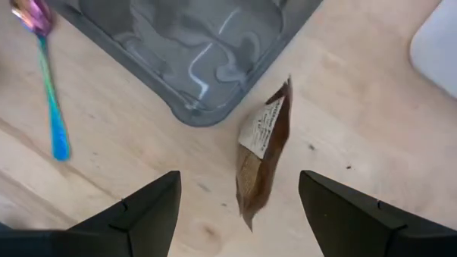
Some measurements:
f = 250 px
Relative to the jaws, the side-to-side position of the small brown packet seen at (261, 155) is 1.5 cm right.
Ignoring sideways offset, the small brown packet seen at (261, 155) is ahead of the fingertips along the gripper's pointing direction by 2.9 cm.
